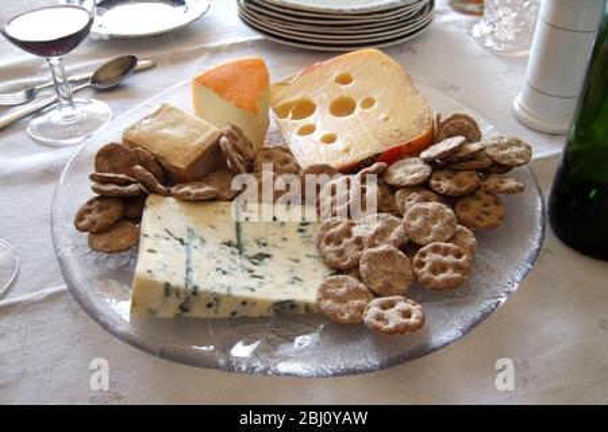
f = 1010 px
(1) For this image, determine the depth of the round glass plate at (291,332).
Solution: 68.6 centimeters
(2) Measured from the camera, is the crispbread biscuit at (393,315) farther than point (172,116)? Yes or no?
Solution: no
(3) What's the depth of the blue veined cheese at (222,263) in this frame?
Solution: 72.6 centimeters
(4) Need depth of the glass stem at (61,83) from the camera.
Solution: 90.9 centimeters
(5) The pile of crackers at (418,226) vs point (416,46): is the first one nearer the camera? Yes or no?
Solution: yes
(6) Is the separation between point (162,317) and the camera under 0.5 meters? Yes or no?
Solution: no
